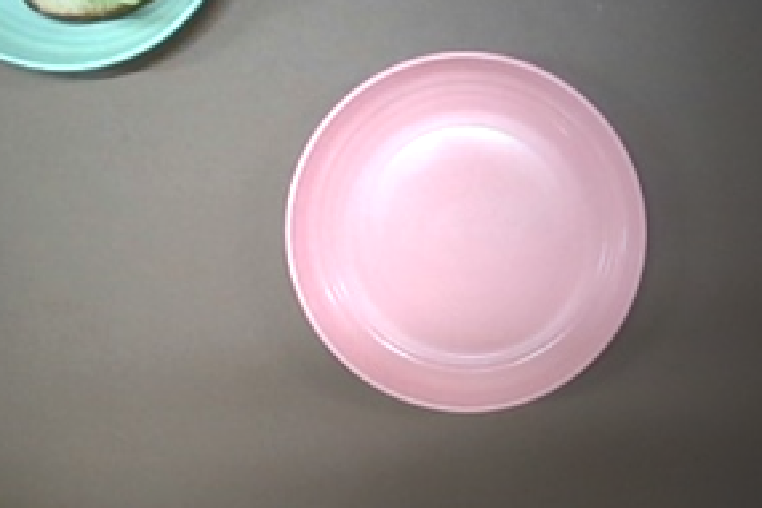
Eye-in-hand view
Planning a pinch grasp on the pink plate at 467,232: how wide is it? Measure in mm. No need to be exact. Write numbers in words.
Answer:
one hundred ninety-nine millimetres
